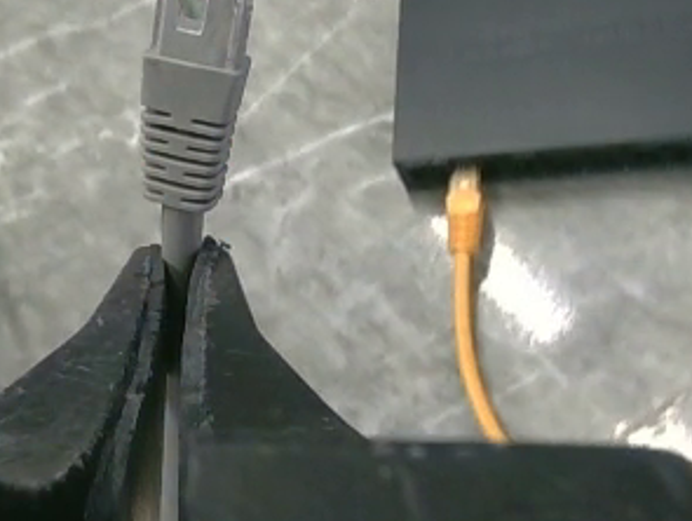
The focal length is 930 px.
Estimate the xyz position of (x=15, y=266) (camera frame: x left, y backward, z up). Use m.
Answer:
(0.162, -0.439, -0.004)

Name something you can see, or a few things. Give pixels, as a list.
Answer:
- orange cable [465, 214]

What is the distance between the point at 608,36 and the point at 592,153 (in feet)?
0.162

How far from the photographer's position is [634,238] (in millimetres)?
355

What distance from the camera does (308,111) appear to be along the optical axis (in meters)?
0.424

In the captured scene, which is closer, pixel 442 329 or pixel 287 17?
pixel 442 329

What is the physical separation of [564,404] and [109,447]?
28.1 centimetres

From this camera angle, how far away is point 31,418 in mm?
80

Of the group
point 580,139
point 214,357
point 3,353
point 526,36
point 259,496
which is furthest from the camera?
point 3,353

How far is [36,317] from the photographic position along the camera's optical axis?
0.422 meters

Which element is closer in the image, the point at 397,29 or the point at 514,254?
the point at 514,254

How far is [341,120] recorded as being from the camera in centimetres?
41.6

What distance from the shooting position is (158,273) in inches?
5.14

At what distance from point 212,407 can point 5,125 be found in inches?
17.36

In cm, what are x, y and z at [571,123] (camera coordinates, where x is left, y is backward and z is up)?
(-8.3, -35.5, 5.2)

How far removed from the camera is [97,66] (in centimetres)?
47.9

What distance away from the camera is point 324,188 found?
0.404m

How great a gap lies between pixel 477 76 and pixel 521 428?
0.136m
